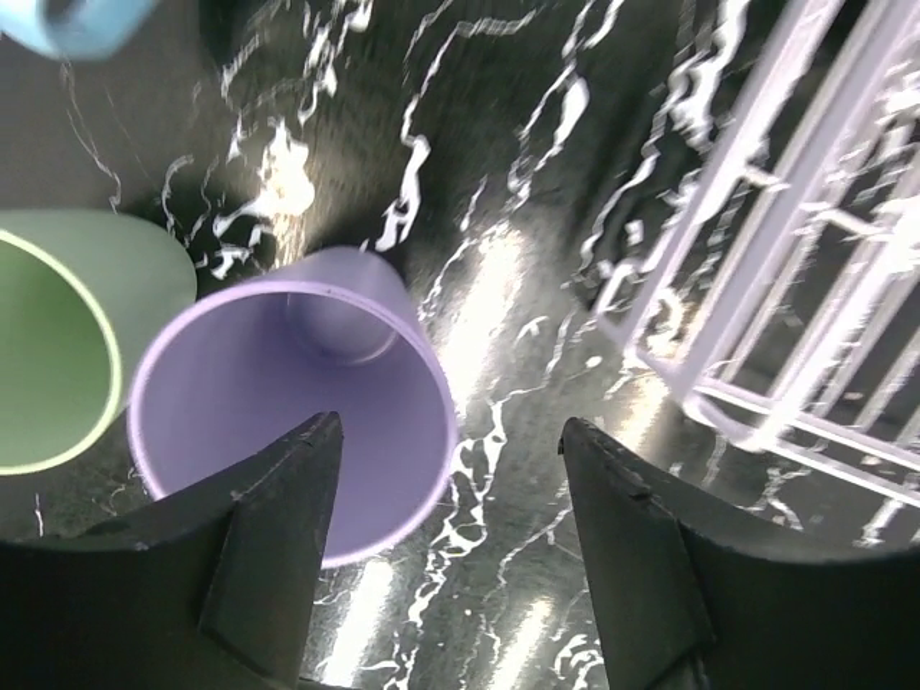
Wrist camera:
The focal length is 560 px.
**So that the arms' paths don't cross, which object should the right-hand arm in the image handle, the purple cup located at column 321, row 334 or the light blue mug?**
the purple cup

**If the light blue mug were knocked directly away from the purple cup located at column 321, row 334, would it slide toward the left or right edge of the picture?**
left

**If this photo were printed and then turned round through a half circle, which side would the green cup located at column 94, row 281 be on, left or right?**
right

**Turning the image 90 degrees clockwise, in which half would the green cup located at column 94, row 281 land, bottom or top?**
top

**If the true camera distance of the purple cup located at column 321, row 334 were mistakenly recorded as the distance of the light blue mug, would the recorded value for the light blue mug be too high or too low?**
too high

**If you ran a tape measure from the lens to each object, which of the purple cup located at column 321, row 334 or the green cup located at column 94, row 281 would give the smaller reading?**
the green cup

